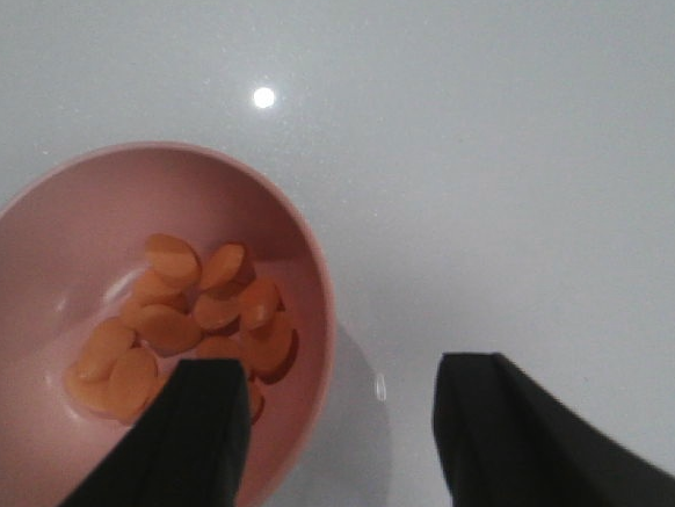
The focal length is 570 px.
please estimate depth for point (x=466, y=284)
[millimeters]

241

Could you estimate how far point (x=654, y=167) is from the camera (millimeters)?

248

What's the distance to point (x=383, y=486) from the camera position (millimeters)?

224

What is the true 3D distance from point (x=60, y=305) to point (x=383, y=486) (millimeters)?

141

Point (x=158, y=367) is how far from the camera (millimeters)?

231

